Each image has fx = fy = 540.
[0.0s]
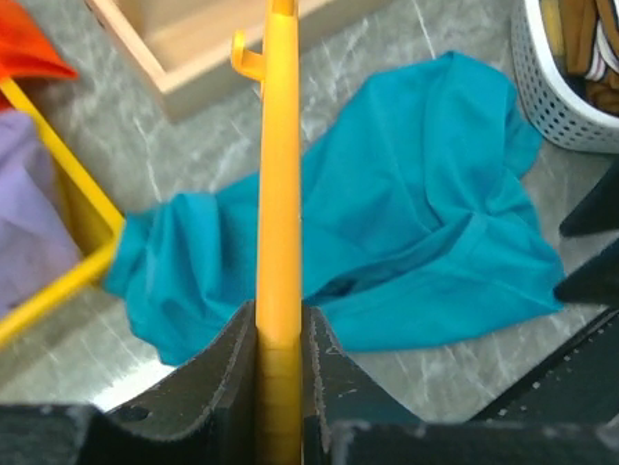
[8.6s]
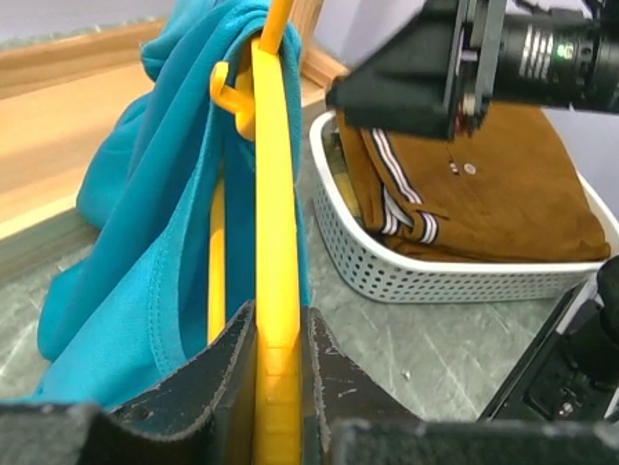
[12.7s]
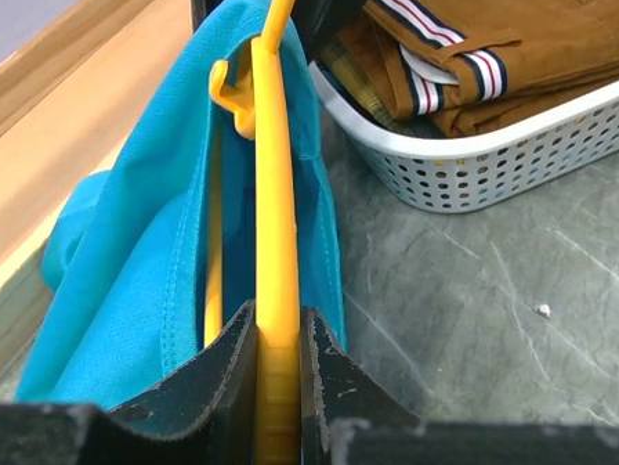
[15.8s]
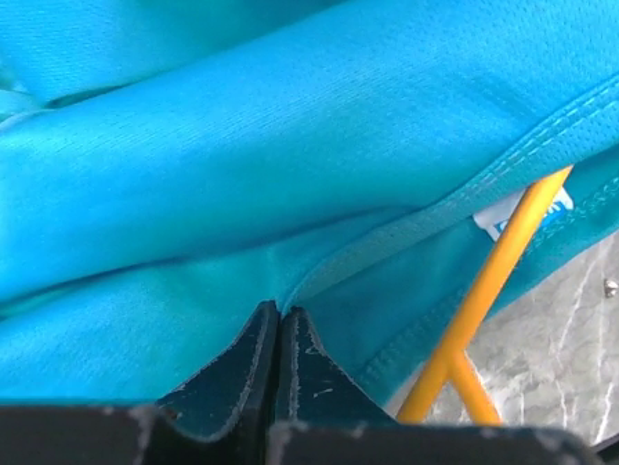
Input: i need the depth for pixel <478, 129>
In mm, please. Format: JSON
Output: {"result_mm": 139}
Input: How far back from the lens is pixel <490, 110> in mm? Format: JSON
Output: {"result_mm": 137}
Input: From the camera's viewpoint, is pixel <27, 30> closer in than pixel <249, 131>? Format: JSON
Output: {"result": false}
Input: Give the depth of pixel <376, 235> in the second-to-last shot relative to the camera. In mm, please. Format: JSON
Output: {"result_mm": 367}
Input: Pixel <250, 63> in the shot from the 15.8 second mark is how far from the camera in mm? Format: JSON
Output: {"result_mm": 156}
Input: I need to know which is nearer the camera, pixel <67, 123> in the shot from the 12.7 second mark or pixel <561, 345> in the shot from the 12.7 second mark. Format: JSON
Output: {"result": "pixel <561, 345> in the shot from the 12.7 second mark"}
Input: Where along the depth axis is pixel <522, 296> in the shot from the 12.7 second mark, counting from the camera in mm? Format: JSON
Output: {"result_mm": 316}
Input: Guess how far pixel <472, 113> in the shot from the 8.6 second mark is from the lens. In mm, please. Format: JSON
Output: {"result_mm": 329}
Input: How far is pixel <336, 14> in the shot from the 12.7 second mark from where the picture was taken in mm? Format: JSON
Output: {"result_mm": 257}
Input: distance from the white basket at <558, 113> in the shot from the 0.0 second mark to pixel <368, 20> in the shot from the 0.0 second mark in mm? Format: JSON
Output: {"result_mm": 210}
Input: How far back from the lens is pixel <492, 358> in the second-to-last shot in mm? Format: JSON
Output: {"result_mm": 298}
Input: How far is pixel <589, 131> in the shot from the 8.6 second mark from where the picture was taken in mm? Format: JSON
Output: {"result_mm": 740}
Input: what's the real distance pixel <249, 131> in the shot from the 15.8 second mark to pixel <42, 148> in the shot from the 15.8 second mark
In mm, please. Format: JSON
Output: {"result_mm": 73}
